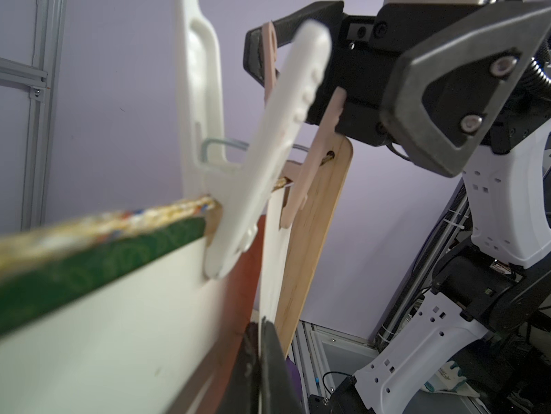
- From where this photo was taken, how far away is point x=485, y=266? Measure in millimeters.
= 330
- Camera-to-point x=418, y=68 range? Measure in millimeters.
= 73
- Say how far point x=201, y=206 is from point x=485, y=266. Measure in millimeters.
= 414
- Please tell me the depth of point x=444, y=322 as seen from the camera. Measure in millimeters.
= 332
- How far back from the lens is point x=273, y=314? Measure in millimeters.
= 135
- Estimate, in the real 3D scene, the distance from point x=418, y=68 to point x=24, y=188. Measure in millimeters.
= 780
